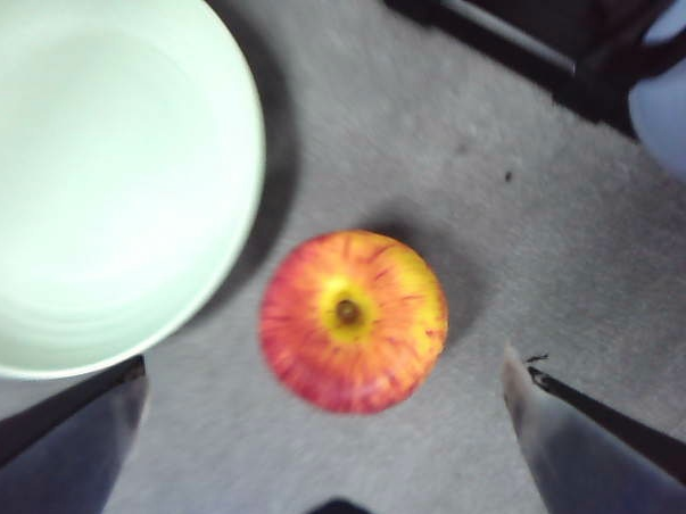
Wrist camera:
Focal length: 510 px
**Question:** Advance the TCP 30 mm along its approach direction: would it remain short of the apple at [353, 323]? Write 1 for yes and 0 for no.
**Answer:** 1

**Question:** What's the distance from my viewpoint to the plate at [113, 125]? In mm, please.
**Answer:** 258

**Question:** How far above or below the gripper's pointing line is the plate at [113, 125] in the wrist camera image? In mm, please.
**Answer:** up by 47

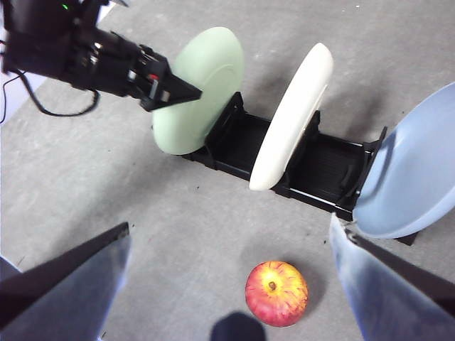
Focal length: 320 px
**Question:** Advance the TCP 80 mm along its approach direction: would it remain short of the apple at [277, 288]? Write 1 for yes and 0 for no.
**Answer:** 1

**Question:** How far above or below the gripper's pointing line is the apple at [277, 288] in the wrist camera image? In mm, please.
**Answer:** down by 184

